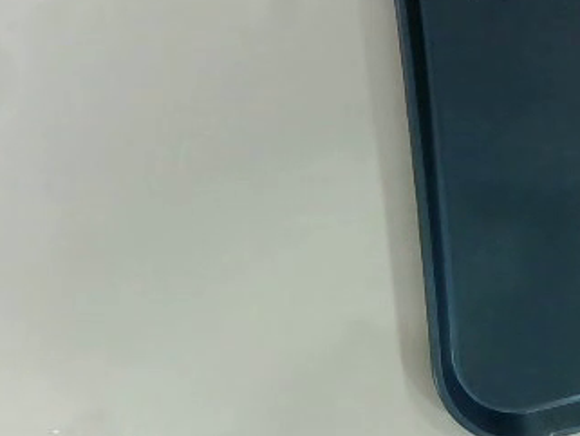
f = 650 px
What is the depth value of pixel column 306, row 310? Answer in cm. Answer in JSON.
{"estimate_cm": 32.0}

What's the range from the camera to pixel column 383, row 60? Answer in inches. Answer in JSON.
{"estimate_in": 11.9}

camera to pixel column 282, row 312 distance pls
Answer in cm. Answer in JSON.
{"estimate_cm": 31.9}

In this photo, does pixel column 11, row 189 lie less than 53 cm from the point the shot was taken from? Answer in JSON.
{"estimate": true}

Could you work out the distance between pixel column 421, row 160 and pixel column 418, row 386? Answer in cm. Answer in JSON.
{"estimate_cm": 12.0}

